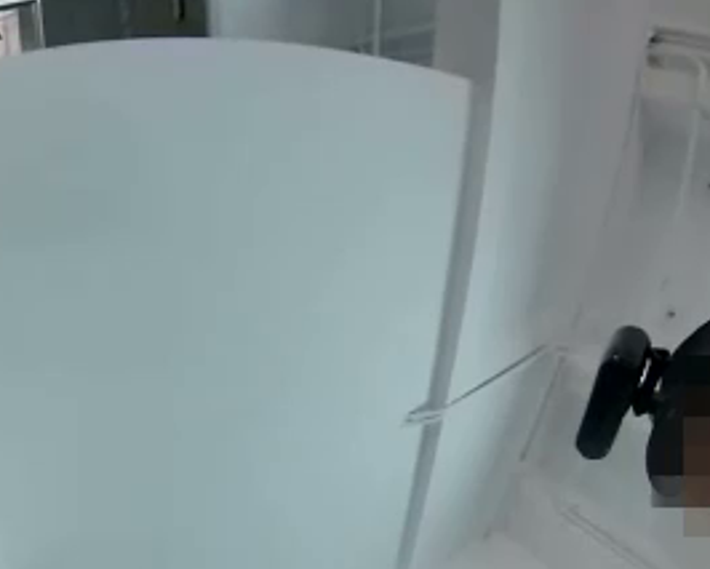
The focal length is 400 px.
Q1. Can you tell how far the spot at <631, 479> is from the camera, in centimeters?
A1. approximately 185.2 centimeters

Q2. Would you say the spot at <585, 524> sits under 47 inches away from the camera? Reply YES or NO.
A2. NO

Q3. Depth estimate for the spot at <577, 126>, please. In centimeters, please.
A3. approximately 150.6 centimeters

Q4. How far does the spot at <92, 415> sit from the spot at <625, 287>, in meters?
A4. approximately 2.266 meters

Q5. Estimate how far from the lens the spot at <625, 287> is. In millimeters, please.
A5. approximately 1912 millimeters

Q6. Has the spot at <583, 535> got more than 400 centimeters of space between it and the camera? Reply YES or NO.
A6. NO

